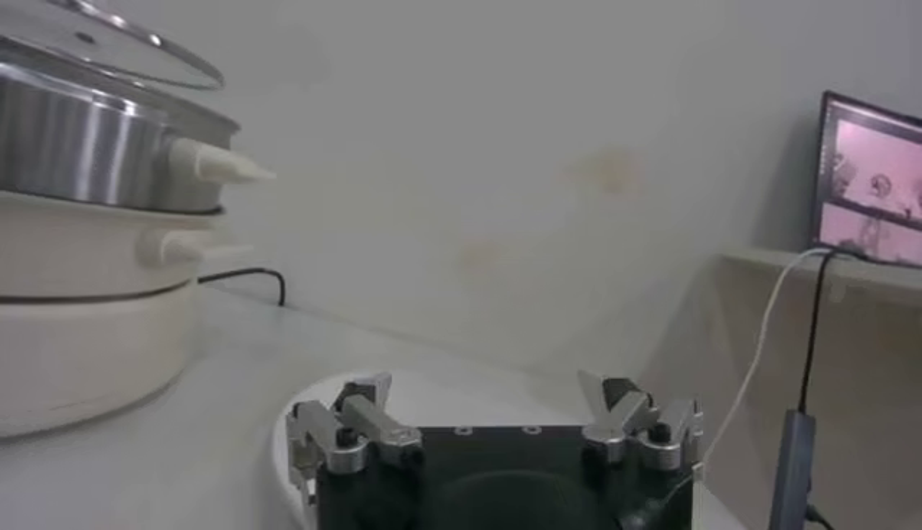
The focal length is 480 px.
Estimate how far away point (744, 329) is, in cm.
74.3
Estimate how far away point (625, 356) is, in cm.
73.1
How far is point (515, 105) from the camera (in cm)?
69.1
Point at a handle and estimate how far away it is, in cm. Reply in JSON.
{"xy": [203, 163], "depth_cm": 30.3}
